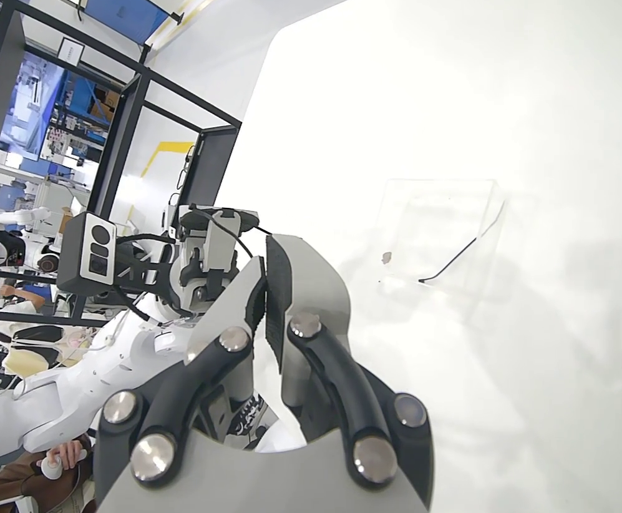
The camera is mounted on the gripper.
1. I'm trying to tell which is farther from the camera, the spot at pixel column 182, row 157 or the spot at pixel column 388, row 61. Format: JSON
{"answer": "spot at pixel column 182, row 157"}
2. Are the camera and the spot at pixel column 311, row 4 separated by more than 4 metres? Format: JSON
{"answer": false}
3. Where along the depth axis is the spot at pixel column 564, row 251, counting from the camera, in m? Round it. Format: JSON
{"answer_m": 0.23}
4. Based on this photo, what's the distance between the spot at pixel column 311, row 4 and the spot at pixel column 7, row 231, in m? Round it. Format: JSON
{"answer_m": 2.68}
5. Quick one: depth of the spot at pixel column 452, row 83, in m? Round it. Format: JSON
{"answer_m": 0.32}
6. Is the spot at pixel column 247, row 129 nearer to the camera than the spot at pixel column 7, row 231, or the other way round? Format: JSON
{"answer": "spot at pixel column 247, row 129"}
